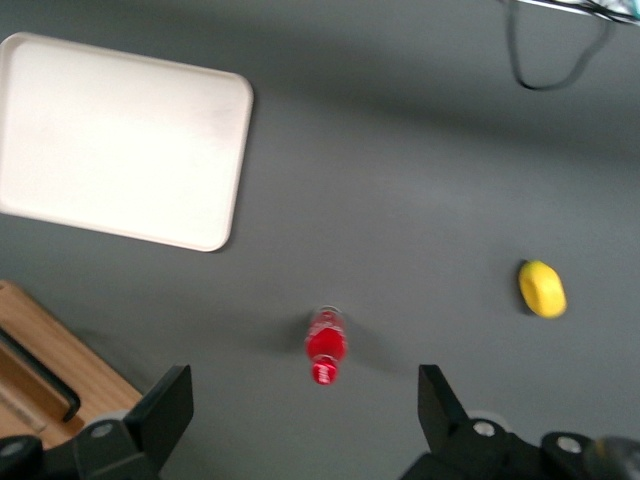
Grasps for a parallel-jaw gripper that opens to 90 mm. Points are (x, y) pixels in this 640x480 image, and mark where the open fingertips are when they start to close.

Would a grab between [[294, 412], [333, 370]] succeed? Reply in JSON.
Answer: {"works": false, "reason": "finger_hits_object"}

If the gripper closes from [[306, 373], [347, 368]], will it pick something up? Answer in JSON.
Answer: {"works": true}

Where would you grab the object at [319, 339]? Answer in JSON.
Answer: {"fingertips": [[296, 352], [356, 361]]}

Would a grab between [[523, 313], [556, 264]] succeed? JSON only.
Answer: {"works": true}

